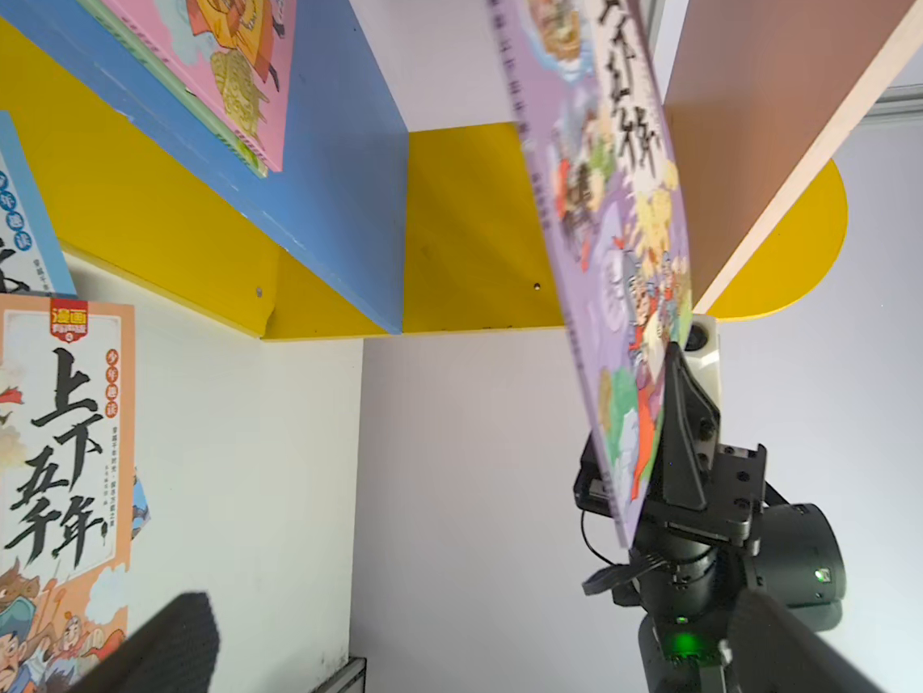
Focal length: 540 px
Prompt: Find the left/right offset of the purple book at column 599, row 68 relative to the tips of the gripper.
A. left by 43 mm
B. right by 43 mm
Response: B

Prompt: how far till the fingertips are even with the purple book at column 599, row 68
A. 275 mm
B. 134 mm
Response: B

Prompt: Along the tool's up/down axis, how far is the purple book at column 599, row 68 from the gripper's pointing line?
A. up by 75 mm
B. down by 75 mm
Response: A

